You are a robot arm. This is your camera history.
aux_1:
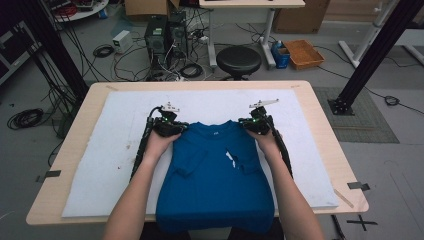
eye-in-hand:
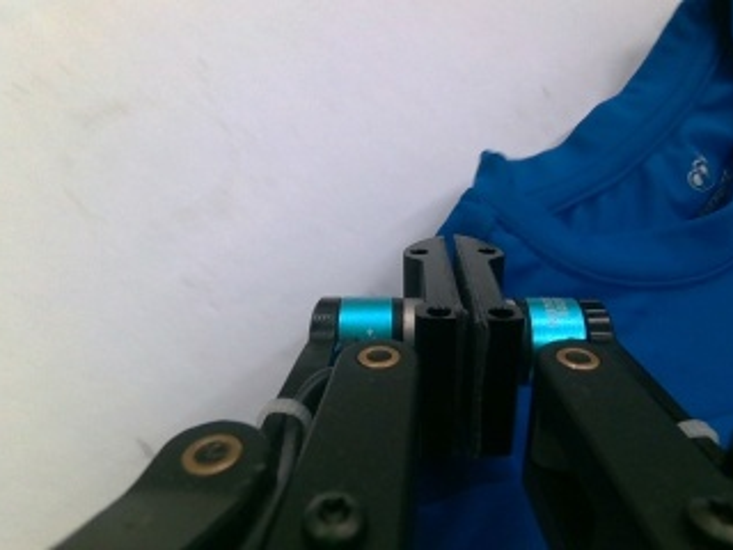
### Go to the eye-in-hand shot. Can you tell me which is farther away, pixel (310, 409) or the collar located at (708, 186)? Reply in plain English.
Probably the collar located at (708, 186).

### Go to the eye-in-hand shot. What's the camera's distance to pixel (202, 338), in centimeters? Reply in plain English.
Roughly 13.0 cm from the viewpoint.

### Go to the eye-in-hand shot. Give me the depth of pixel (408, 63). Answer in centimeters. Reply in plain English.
The depth is 18.4 cm.

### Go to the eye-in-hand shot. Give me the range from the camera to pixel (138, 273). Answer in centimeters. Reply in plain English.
13.8 cm from the camera.

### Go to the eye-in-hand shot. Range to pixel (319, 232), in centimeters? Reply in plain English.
14.6 cm.

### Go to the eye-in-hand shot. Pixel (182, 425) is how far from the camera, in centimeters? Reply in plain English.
Approximately 11.9 cm.

